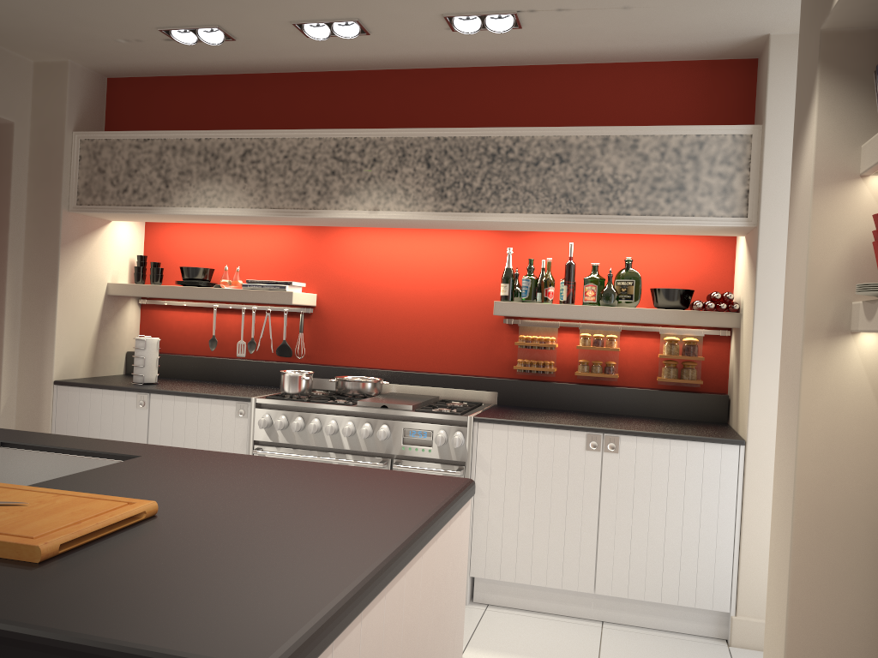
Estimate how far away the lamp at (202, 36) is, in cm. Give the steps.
Edges: (159, 29), (235, 39)
Real size ≈ 41.3 cm
Size in pixels = √((235 - 159)² + (39 - 29)²) = 77 px
Focal length ≈ 760 px
Distance = focal length · real size / size in pixels = 760 · 41.3 / 77 = 407.6 cm
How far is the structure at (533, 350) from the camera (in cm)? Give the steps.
Edges: (536, 320), (536, 374)
Real size ≈ 33.2 cm
Size in pixels = 374 - 320 = 54 px
Distance = focal length · real size / size in pixels = 760 · 33.2 / 54 = 467.3 cm
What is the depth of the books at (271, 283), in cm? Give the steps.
Edges: (245, 282), (306, 284)
Real size ≈ 40.1 cm
Size in pixels = √((306 - 245)² + (284 - 282)²) = 61 px
Distance = focal length · real size / size in pixels = 760 · 40.1 / 61 = 499.6 cm
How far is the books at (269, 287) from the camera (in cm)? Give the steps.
Edges: (242, 286), (302, 288)
Real size ≈ 39.4 cm
Size in pixels = √((302 - 242)² + (288 - 286)²) = 60 px
Distance = focal length · real size / size in pixels = 760 · 39.4 / 60 = 499.1 cm
